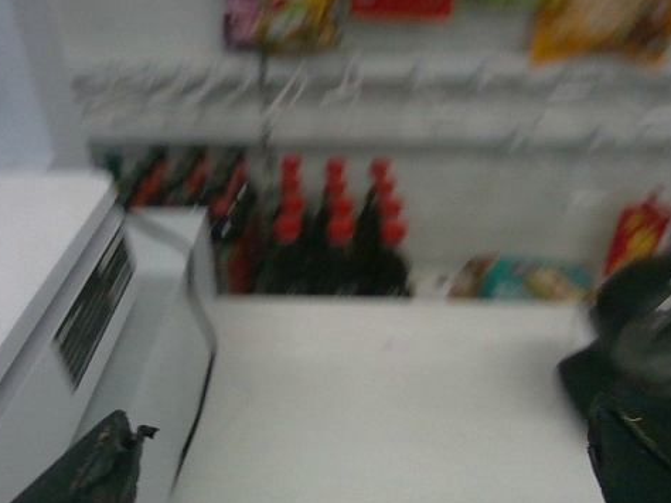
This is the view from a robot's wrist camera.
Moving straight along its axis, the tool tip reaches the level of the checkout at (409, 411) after 27 centimetres.
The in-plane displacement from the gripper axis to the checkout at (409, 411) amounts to 8 centimetres to the right and 24 centimetres down.
